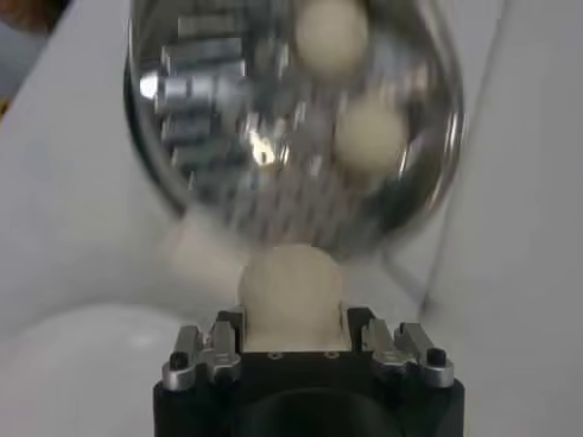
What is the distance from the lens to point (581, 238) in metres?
0.575

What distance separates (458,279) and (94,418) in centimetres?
53.1

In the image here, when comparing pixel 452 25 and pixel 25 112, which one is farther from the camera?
pixel 452 25

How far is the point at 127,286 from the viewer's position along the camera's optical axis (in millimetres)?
433

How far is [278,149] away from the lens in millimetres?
372

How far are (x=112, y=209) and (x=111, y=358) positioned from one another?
0.164 m

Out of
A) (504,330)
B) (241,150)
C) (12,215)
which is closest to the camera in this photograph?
(241,150)

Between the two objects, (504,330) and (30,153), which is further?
(504,330)

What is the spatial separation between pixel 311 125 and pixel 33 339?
1.169 ft

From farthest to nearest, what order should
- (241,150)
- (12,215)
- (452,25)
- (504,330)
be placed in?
(452,25) > (504,330) > (12,215) > (241,150)

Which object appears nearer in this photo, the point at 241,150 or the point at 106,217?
the point at 241,150

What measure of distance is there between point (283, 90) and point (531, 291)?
0.469 meters

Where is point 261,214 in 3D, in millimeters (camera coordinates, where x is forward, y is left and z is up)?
(358, 27, 4)

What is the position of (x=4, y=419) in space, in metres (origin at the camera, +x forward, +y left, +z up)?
(0.369, 0.285, -0.199)

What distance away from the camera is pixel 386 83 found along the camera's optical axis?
0.401 metres

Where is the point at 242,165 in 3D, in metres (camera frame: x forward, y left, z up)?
(0.356, 0.044, 0.048)

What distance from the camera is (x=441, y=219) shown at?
629 mm

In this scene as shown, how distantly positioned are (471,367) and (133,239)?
1.561 feet

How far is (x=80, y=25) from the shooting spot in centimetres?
45.2

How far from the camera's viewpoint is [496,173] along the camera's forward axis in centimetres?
62.9

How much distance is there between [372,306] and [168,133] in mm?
373

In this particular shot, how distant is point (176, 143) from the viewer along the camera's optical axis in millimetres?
331

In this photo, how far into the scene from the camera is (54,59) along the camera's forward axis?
43.6cm
